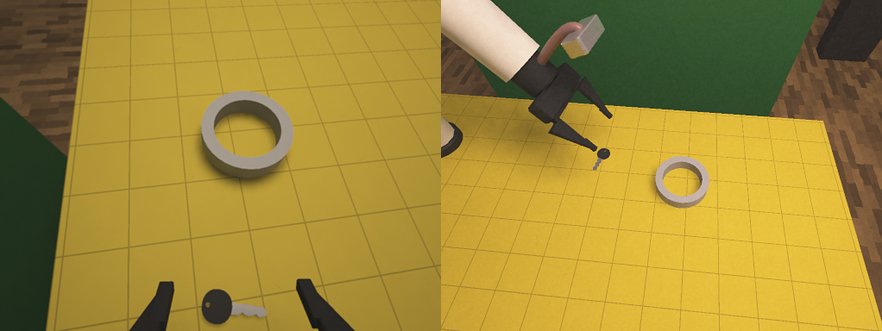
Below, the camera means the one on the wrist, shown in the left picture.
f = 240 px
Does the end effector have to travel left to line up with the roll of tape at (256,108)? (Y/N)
N.
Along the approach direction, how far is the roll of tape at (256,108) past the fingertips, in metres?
0.182 m in the pointing direction.
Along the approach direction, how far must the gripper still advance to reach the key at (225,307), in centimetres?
4.9 cm from the fingertips.
